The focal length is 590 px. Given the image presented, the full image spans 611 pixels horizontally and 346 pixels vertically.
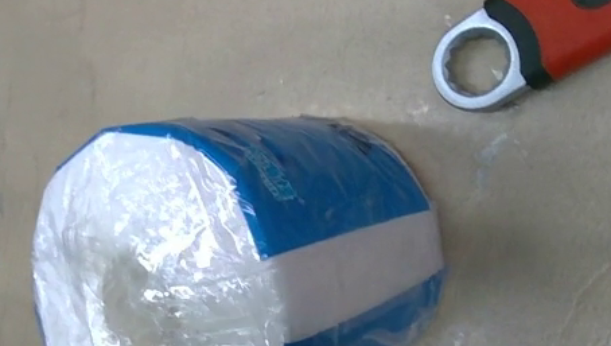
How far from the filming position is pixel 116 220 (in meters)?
0.163

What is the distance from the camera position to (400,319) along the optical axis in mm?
184

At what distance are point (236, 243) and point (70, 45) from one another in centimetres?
24.9

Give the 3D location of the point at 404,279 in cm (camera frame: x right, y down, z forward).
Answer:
(3.1, 3.4, 18.5)

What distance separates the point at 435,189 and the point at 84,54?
0.220 m

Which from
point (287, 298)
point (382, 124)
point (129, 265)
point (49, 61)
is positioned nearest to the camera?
point (287, 298)

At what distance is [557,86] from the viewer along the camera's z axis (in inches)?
7.84

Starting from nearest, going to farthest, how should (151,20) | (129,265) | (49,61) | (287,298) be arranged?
(287,298), (129,265), (151,20), (49,61)

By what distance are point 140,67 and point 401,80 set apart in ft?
0.484

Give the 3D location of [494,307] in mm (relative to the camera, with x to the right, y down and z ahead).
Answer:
(67, 48, 213)

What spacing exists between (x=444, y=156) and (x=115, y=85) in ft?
0.619

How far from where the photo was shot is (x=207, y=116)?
0.283 metres

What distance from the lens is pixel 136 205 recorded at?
15.8 centimetres

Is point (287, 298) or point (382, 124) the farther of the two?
point (382, 124)

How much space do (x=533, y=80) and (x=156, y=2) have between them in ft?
0.619

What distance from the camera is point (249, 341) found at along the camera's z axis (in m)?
0.141

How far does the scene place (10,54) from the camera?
375 millimetres

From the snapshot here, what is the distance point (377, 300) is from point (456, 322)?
0.066 metres

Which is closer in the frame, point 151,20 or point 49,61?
point 151,20

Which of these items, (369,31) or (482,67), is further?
(369,31)

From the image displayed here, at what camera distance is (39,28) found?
1.159 feet

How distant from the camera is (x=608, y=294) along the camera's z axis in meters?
0.193

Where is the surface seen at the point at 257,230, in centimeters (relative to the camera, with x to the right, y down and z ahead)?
(-1.2, 1.4, 13.9)
